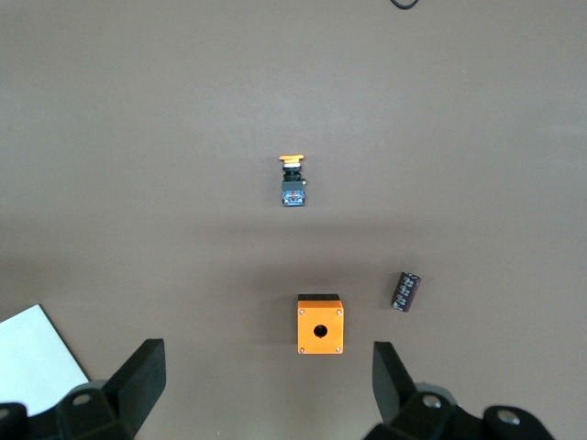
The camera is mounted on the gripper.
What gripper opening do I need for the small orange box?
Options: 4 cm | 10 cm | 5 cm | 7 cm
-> 7 cm
